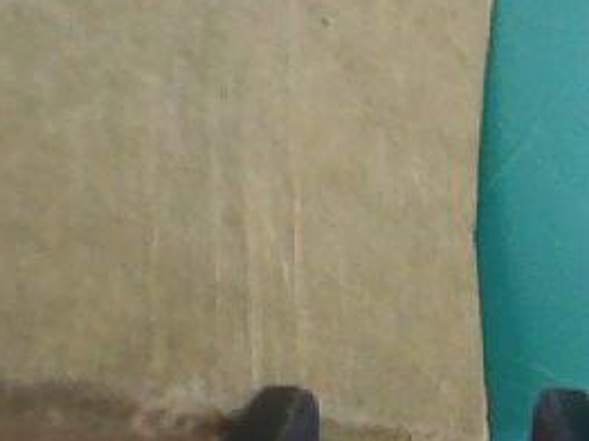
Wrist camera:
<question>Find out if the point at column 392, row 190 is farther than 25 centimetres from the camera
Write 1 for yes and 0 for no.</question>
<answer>0</answer>
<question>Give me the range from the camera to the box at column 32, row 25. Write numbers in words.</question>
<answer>ten centimetres</answer>
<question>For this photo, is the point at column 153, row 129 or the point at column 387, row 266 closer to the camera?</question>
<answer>the point at column 153, row 129</answer>
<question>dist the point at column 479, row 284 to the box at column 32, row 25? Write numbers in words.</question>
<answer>fourteen centimetres</answer>
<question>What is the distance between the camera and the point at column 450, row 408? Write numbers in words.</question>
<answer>nineteen centimetres</answer>
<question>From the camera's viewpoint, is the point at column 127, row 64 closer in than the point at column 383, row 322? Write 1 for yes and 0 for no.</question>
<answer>1</answer>
